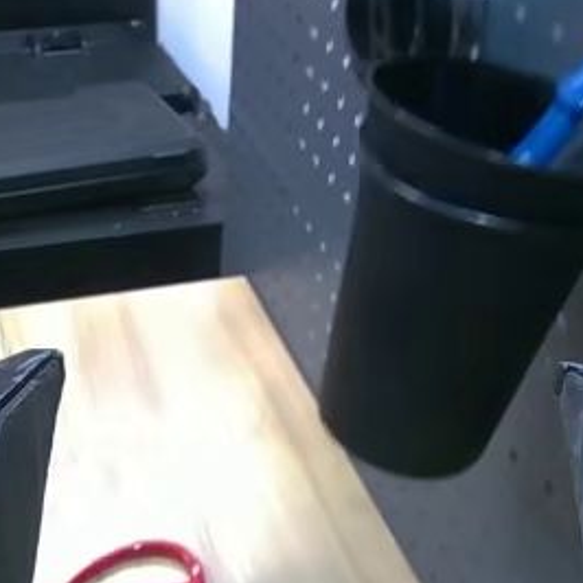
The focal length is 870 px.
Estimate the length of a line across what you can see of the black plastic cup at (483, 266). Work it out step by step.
Real size ~ 13.2 cm
Opposite edges: (450, 475), (515, 70)
Size in pixels = sqrt((515 - 450)**2 + (475 - 70)**2) = 410 px
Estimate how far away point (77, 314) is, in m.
0.686
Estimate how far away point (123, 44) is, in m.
1.514
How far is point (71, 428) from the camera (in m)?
0.583
